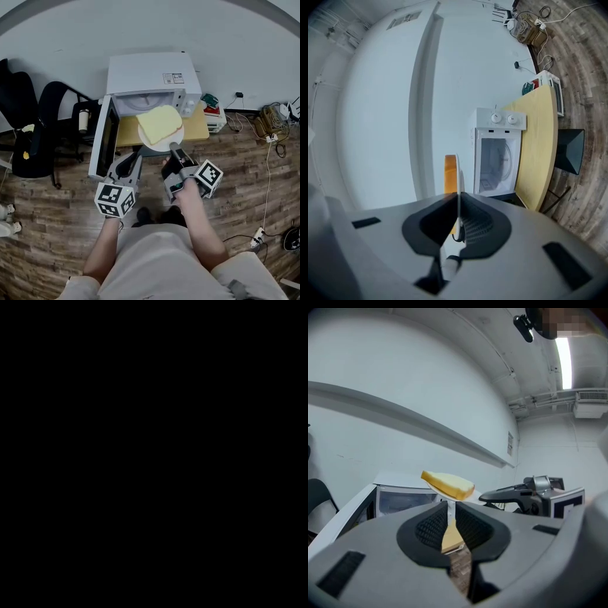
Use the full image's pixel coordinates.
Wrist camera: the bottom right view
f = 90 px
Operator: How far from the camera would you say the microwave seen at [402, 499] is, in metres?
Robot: about 0.549 metres
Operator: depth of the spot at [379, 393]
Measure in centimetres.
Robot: about 42.7 centimetres
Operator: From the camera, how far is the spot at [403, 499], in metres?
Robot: about 0.559 metres
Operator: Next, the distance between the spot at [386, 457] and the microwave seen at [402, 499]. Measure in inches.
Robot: about 14.8 inches
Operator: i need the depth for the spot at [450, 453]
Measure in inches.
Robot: about 43.0 inches
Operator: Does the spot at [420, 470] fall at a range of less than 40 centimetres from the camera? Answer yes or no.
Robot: no
